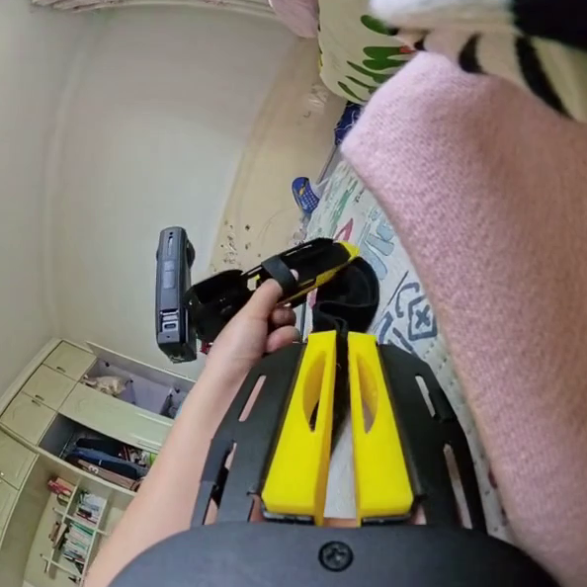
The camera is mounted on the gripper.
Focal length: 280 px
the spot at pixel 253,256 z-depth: 3040 millimetres
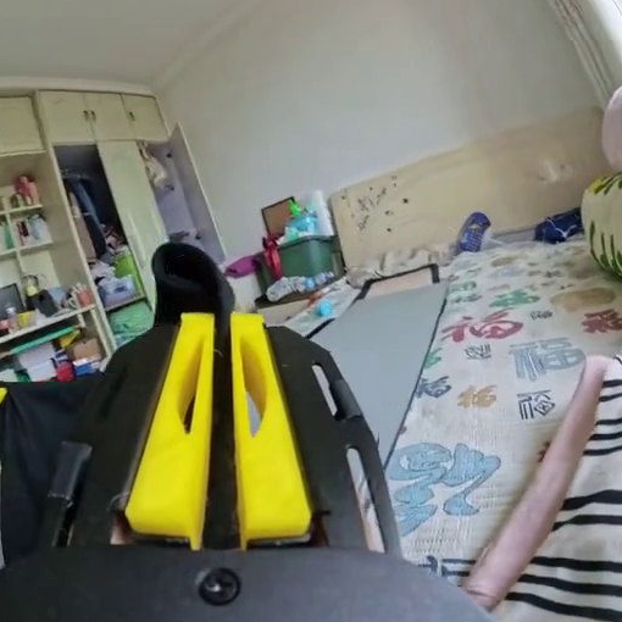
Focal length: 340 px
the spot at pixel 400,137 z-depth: 3145 millimetres
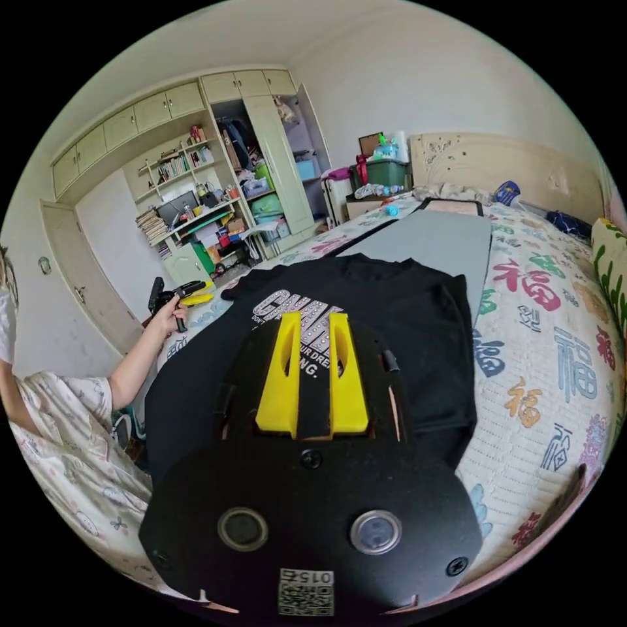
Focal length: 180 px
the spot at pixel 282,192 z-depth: 2838 millimetres
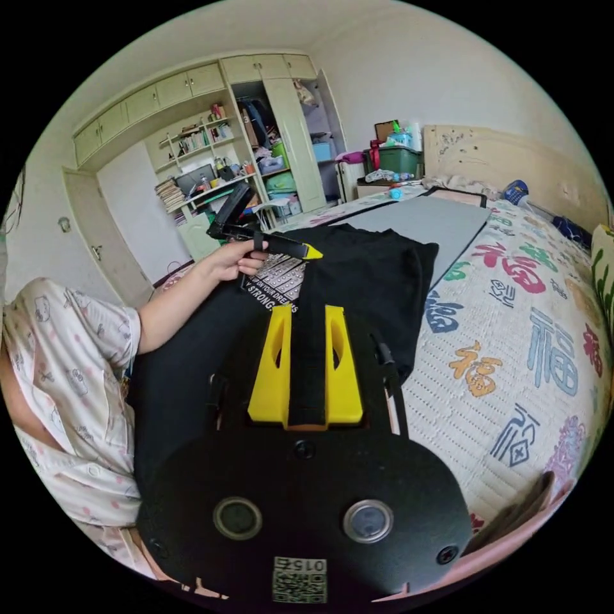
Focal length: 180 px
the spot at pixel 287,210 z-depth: 3218 millimetres
